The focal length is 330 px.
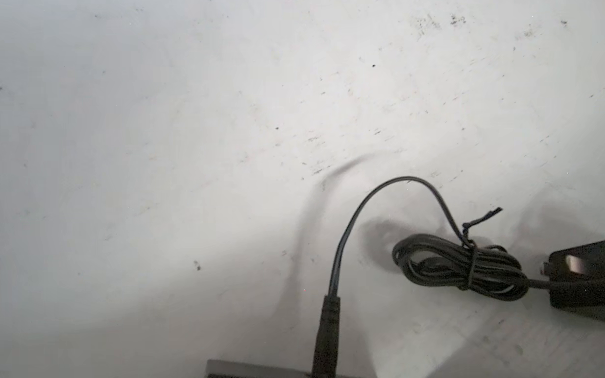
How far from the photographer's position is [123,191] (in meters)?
0.13

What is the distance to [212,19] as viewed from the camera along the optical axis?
16.6cm

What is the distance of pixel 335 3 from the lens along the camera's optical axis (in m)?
0.19

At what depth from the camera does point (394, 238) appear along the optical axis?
146 mm

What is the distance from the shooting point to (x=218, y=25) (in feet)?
0.54

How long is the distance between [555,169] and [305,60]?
14.6 centimetres

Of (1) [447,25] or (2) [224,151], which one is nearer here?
(2) [224,151]

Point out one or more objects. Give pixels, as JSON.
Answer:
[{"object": "coiled cable", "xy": [464, 266]}]

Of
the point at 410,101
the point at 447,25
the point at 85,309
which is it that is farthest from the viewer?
the point at 447,25

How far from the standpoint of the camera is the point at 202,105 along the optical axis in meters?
0.15

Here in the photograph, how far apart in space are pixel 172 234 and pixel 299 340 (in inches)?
2.45

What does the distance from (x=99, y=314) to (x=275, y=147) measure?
0.09m

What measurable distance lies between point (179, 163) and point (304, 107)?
0.202 feet

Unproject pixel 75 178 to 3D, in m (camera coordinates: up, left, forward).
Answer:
(0.003, 0.087, 0.128)

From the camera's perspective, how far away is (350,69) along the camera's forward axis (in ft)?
0.57

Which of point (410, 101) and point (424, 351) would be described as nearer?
point (424, 351)

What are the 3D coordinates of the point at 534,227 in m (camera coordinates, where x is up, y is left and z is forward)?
(-0.019, -0.117, 0.164)

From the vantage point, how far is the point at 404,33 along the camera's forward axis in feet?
0.62
